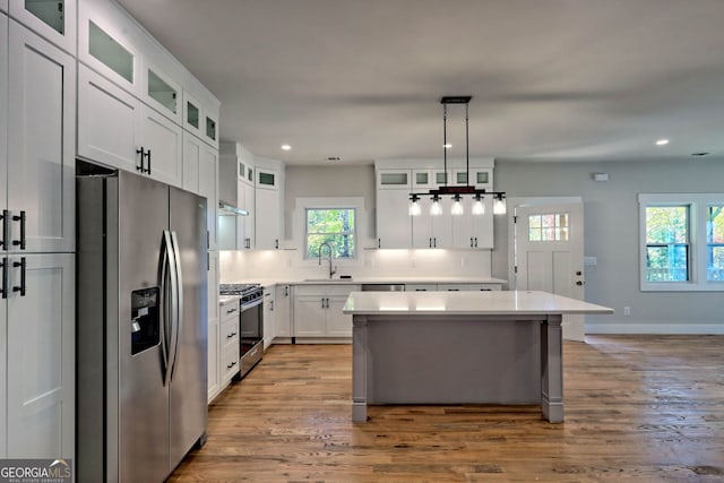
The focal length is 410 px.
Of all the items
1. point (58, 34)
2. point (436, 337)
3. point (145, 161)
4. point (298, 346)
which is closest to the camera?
point (58, 34)

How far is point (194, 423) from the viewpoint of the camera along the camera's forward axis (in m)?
2.52

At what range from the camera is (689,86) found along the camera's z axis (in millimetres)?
3225

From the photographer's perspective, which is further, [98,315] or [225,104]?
[225,104]

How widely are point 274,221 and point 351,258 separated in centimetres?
124

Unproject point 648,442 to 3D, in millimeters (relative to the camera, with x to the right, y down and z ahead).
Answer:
(1892, 1329, 2684)

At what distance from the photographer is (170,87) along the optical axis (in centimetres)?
270

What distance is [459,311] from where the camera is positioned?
2881mm

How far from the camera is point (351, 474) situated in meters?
2.34

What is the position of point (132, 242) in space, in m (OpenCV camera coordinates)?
(-1.05, 0.01, 1.87)

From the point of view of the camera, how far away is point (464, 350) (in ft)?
10.9

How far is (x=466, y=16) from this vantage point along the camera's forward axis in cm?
221

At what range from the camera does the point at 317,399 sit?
137 inches

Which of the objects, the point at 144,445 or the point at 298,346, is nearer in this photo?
the point at 144,445

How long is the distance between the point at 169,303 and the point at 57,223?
662 millimetres

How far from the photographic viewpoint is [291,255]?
239 inches

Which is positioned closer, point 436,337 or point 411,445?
point 411,445

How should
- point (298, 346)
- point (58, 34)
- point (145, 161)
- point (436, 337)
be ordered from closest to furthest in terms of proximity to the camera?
point (58, 34) → point (145, 161) → point (436, 337) → point (298, 346)

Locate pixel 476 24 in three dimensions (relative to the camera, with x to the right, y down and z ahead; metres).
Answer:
(0.65, -1.22, 2.29)

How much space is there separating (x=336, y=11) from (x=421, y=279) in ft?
13.0

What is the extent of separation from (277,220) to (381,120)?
2420 mm

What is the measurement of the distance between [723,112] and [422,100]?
294cm

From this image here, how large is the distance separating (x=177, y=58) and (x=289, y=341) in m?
3.88
